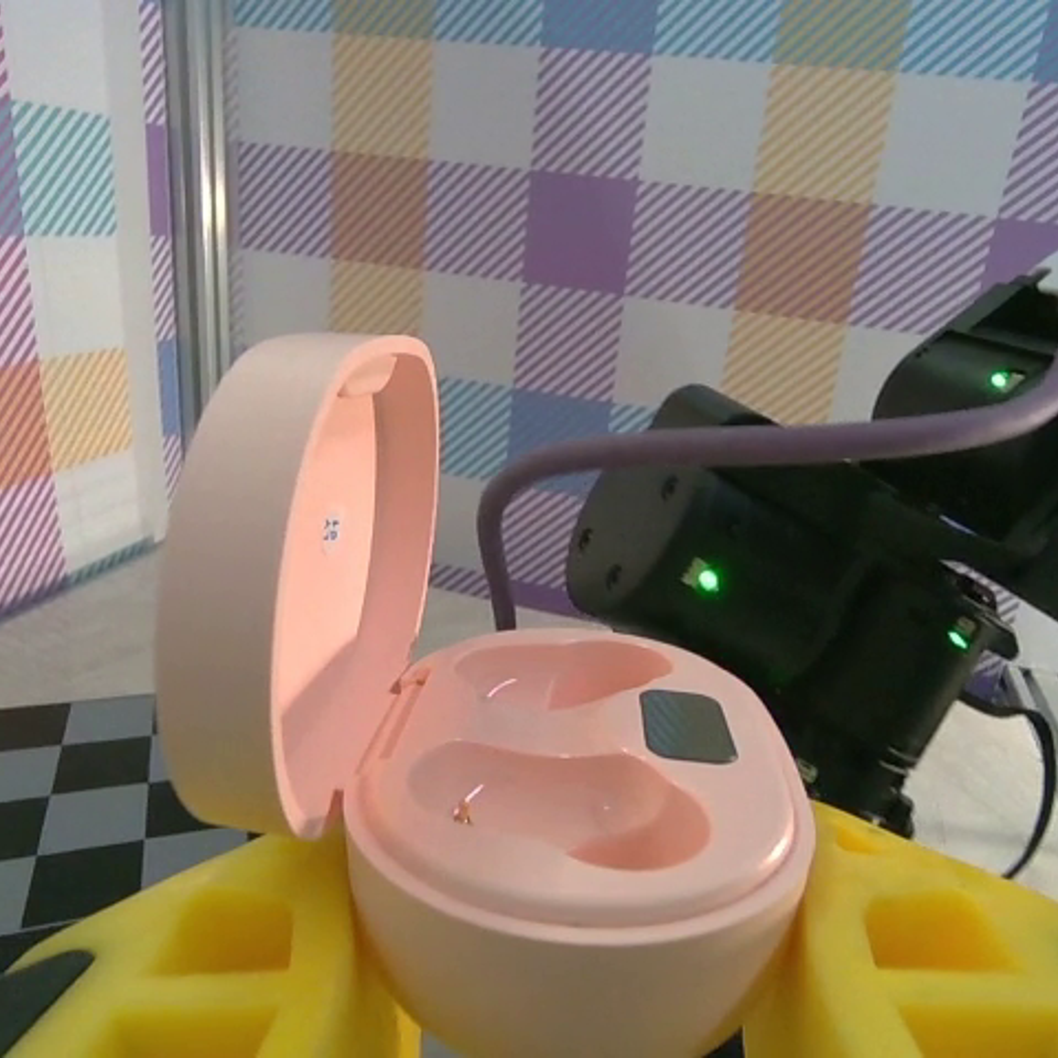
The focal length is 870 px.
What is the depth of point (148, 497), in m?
0.785
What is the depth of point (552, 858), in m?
0.061
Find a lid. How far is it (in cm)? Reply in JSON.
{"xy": [245, 541], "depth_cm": 6.1}
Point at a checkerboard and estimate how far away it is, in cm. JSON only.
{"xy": [29, 816], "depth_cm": 36.8}
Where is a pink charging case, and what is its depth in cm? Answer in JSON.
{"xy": [574, 814], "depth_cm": 7.3}
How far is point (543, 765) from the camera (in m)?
0.076
